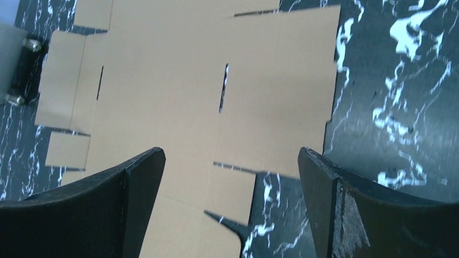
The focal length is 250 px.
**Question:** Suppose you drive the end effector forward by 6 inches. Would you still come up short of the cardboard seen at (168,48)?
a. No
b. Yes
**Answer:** b

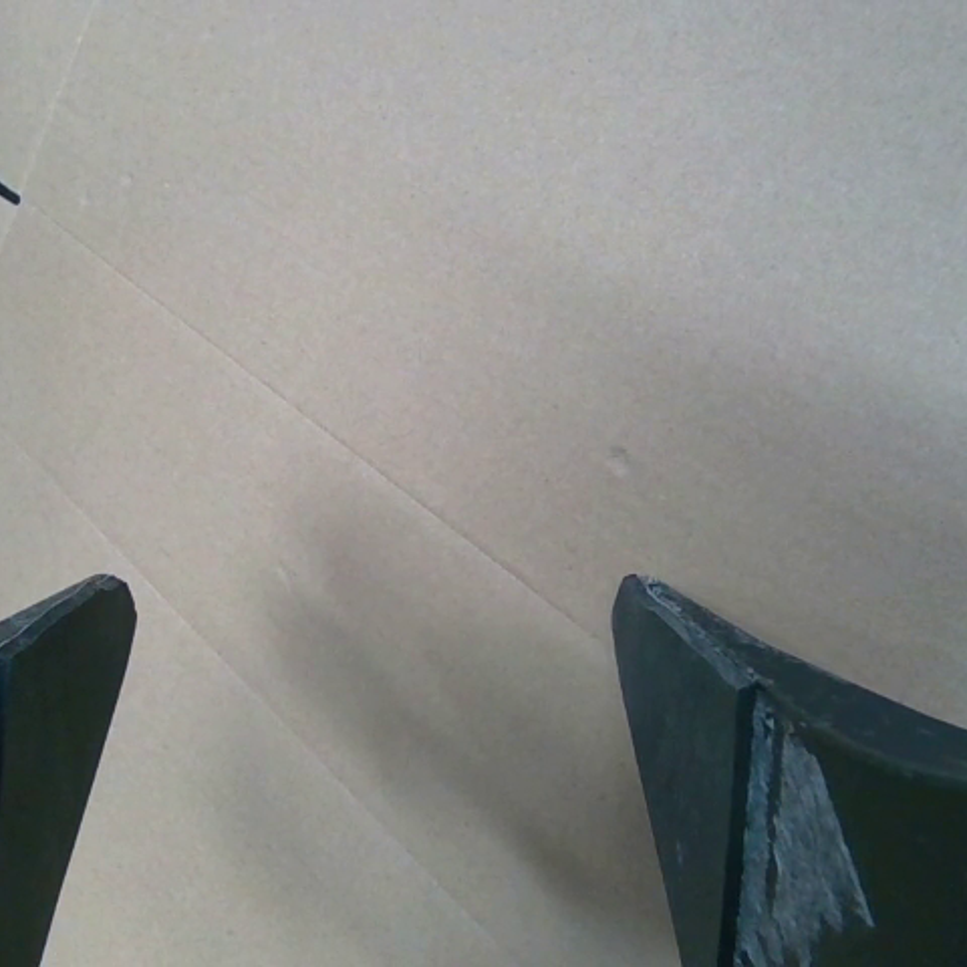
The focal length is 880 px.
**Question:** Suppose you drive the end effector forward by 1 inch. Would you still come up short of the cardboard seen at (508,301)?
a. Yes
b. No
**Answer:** a

